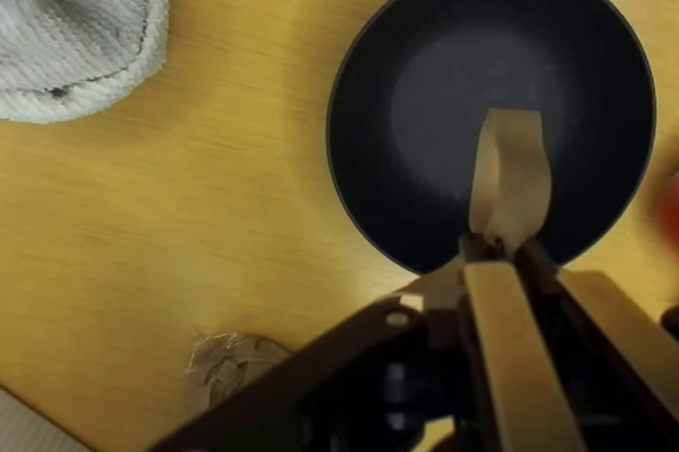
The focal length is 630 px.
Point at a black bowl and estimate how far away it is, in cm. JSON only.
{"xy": [498, 36], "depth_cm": 36.3}
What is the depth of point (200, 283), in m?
0.408
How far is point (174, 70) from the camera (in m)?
0.365
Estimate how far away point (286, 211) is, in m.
0.398
